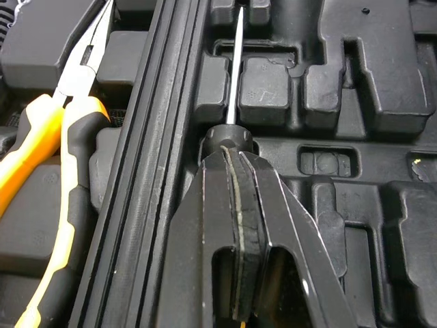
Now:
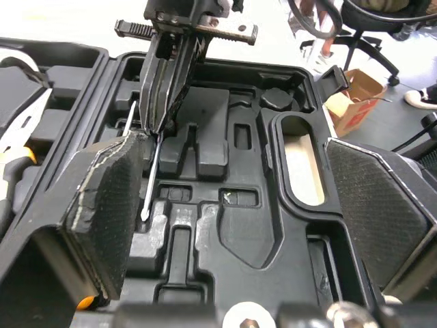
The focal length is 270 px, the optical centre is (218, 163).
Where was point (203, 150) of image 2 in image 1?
[380, 86]
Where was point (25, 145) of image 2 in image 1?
[91, 93]
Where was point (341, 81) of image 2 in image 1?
out of view
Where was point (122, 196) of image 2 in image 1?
on the gripper
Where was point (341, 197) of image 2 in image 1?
out of view
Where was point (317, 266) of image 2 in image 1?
out of view
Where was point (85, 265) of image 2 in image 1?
on the gripper
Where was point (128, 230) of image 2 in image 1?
on the gripper
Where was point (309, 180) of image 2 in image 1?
out of view
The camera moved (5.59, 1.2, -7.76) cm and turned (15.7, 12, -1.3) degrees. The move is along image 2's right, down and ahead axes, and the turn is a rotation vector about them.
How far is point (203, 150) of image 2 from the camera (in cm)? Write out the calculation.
Same point in image 1: (380, 86)
Lens distortion: small
With the camera's turn undone = (380, 86) rotated by (-15.7, -12, 1.3) degrees = (307, 168)
Disparity in x = 307 - 203 = 104 px
Pixels from centre = 307 - 218 = 89 px
Depth = (focal length × move right - pixels from centre × move ahead) / disparity = (270 × 5.59 - 89 × (-7.76)) / 104 = (1509.3 - (-690.64)) / 104 = 2199.94 / 104 = 21.2 cm
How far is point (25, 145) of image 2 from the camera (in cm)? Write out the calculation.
Same point in image 1: (91, 93)
Lens distortion: small
With the camera's turn undone = (91, 93) rotated by (-15.7, -12, 1.3) degrees = (21, 161)
Disparity in y = 161 - 145 = 16 px
Pixels from centre = 161 - 163 = -2 px
Depth = (focal length × move down - pixels from centre × move ahead) / disparity = (270 × 1.2 - (-2) × (-7.76)) / 16 = (324 - 15.52) / 16 = 308.48 / 16 = 19.3 cm
